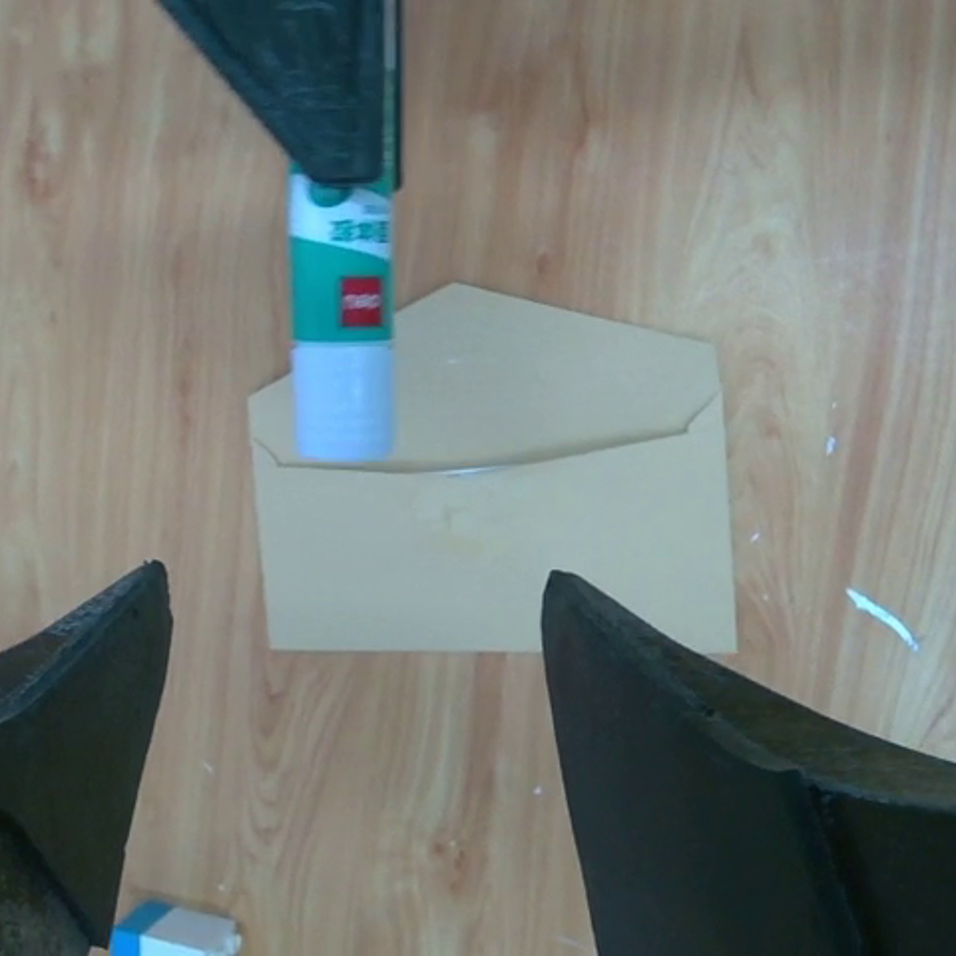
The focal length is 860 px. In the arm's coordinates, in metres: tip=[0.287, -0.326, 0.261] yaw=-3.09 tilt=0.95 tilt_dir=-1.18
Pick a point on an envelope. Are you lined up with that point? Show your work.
Envelope: pixel (550, 473)
Where the gripper would land if lowered straight down: (591, 521)
Gap right in the picture ≈ -0.018 m
Gap up in the picture ≈ 0.021 m
Picture right, in the arm's axes = (cos(yaw), sin(yaw)) = (cos(-3.09), sin(-3.09)) = (-0.999, -0.052)
Picture up, in the arm's axes = (-sin(yaw), cos(yaw)) = (0.052, -0.999)
Move = gap right × picture right + gap up × picture up = -0.018 × (-0.999, -0.052) + 0.021 × (0.052, -0.999) = (0.019, -0.020) m
Target = tip + move = (0.287, -0.326) + (0.019, -0.020) = (0.306, -0.346) m
Distance to move = √(0.019² + (-0.020)²) = 0.028 m
Lined up (within 0.02 m)? 0.028 ≥ 0.02, so no
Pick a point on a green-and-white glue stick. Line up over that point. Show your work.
Green-and-white glue stick: pixel (339, 218)
Where the gripper would land if lowered straight down: (591, 521)
Gap right in the picture ≈ -0.004 m
Gap up in the picture ≈ 0.063 m
Picture right, in the arm's axes = (cos(yaw), sin(yaw)) = (cos(-3.09), sin(-3.09)) = (-0.999, -0.052)
Picture up, in the arm's axes = (-sin(yaw), cos(yaw)) = (0.052, -0.999)
Move = gap right × picture right + gap up × picture up = -0.004 × (-0.999, -0.052) + 0.063 × (0.052, -0.999) = (0.007, -0.063) m
Target = tip + move = (0.287, -0.326) + (0.007, -0.063) = (0.294, -0.389) m
Distance to move = √(0.007² + (-0.063)²) = 0.063 m
Lined up to begin with (within 0.02 m)? 0.063 ≥ 0.02, so no
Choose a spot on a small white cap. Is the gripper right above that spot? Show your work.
Small white cap: pixel (339, 373)
Where the gripper would land if lowered straight down: (591, 521)
Gap right in the picture ≈ -0.006 m
Gap up in the picture ≈ 0.037 m
Picture right, in the arm's axes = (cos(yaw), sin(yaw)) = (cos(-3.09), sin(-3.09)) = (-0.999, -0.052)
Picture up, in the arm's axes = (-sin(yaw), cos(yaw)) = (0.052, -0.999)
Move = gap right × picture right + gap up × picture up = -0.006 × (-0.999, -0.052) + 0.037 × (0.052, -0.999) = (0.008, -0.037) m
Target = tip + move = (0.287, -0.326) + (0.008, -0.037) = (0.295, -0.363) m
Distance to move = √(0.008² + (-0.037)²) = 0.038 m
Lined up (within 0.02 m)? 0.038 ≥ 0.02, so no
